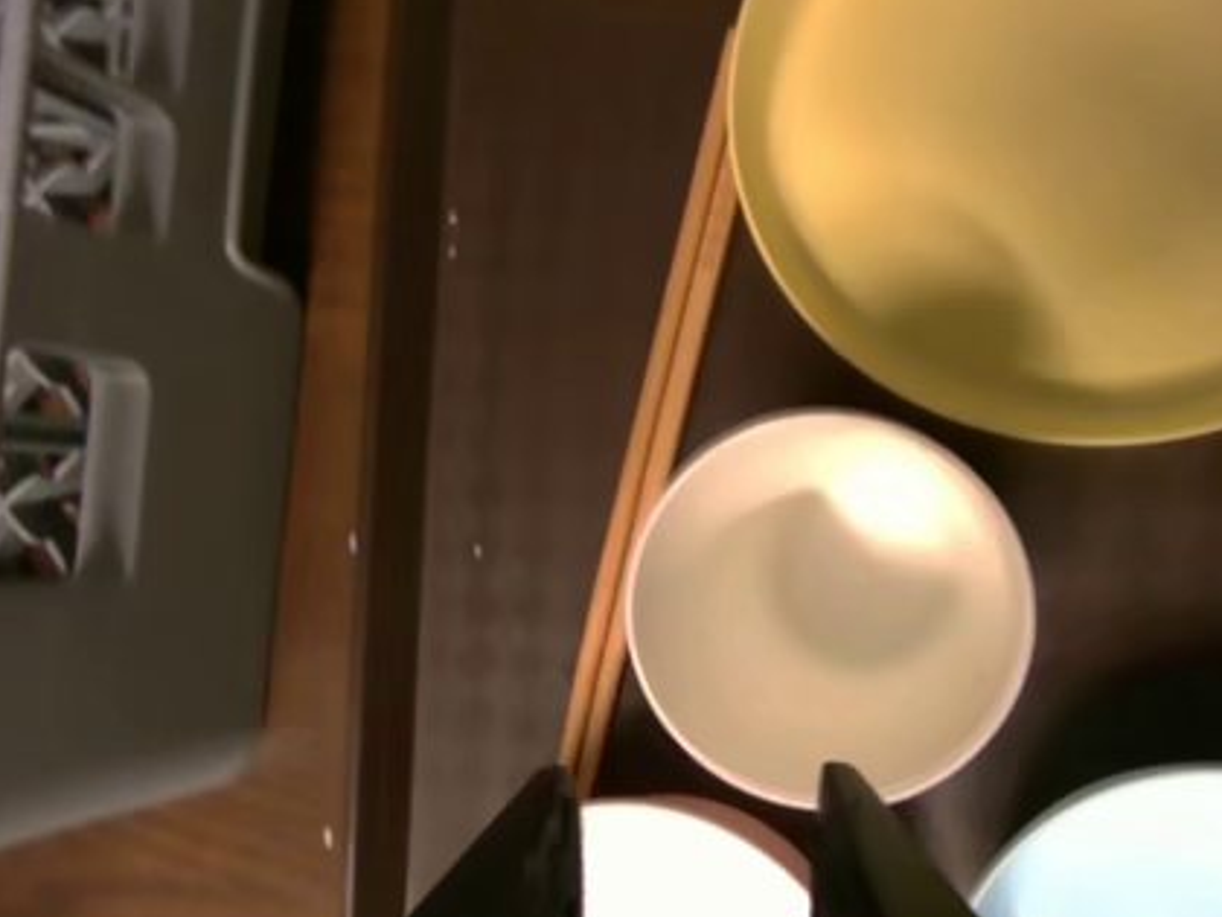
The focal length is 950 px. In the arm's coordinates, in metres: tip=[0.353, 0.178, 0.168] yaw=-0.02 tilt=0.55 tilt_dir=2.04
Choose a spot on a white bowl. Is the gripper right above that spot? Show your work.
White bowl: pixel (830, 592)
Where the gripper would land: (853, 666)
Gap right in the picture ≈ -0.007 m
Gap up in the picture ≈ 0.019 m
Picture right, in the arm's axes = (cos(yaw), sin(yaw)) = (cos(-0.02), sin(-0.02)) = (1.000, -0.020)
Picture up, in the arm's axes = (-sin(yaw), cos(yaw)) = (0.020, 1.000)
Move = gap right · picture right + gap up · picture up = -0.007 · (1.000, -0.020) + 0.019 · (0.020, 1.000) = (-0.007, 0.019) m
Target = tip + move = (0.353, 0.178) + (-0.007, 0.019) = (0.346, 0.197) m
Distance to move = √((-0.007)² + 0.019²) = 0.02025 m
Lined up (within 0.02 m)? 0.02025 ≥ 0.02, so no
